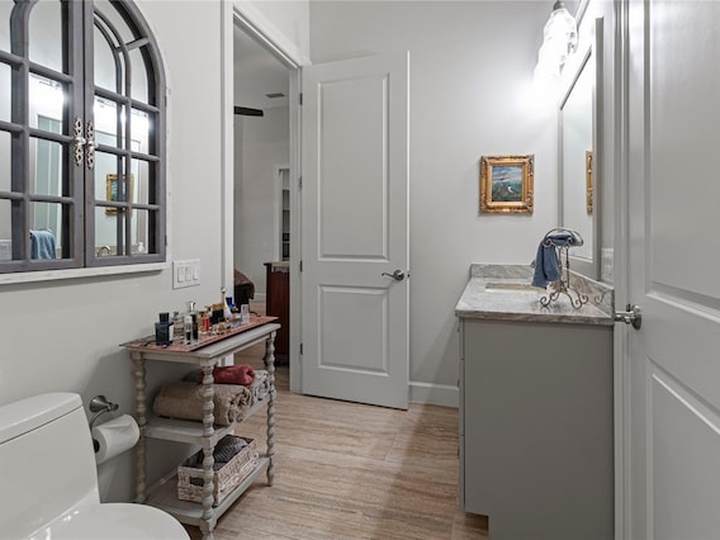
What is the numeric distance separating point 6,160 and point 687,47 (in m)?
1.73

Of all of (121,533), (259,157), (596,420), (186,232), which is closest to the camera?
(121,533)

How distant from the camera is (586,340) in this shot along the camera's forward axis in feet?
4.71

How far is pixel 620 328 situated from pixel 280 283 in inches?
117

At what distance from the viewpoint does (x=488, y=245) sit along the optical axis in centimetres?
284

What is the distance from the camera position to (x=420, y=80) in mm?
2935

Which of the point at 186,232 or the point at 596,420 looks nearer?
the point at 596,420

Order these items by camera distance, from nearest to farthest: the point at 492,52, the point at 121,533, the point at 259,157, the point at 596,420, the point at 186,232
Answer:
the point at 121,533
the point at 596,420
the point at 186,232
the point at 492,52
the point at 259,157

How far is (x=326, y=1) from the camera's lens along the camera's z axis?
311cm

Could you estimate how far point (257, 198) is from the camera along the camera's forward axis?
6.38 m

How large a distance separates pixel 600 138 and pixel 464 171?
1.32 meters

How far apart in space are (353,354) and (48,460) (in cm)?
197

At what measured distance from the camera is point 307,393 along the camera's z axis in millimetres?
3090

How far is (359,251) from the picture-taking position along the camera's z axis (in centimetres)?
291

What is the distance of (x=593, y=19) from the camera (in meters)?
1.68

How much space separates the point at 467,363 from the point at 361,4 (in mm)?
2752

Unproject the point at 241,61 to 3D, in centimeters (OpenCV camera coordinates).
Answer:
(-124, -219, 441)

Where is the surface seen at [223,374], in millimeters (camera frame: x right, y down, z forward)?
(-577, 444, 1785)

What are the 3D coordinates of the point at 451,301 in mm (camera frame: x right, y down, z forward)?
(651, 219, 2917)

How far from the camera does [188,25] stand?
1.85 metres

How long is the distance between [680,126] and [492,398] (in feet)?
3.38

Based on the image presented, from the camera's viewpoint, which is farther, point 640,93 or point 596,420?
point 596,420

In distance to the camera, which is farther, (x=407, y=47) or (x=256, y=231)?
(x=256, y=231)
